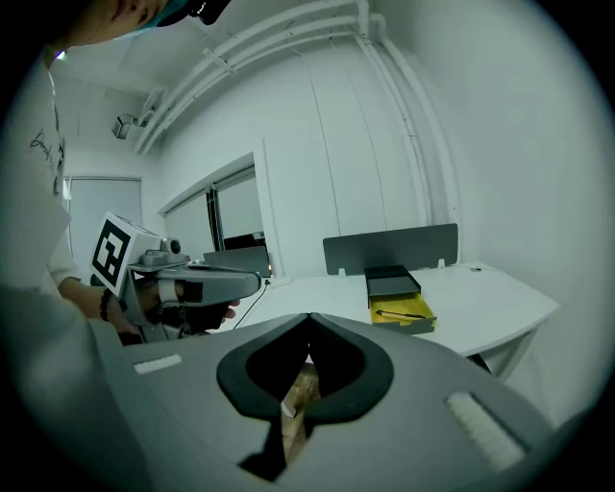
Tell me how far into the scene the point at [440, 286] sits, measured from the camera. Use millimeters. 511 mm.
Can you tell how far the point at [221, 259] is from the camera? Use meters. 1.19 m.
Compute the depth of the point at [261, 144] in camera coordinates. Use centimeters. 100 cm.
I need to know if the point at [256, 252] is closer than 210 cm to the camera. Yes.
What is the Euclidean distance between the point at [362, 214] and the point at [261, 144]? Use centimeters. 95 cm.
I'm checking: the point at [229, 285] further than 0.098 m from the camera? Yes.
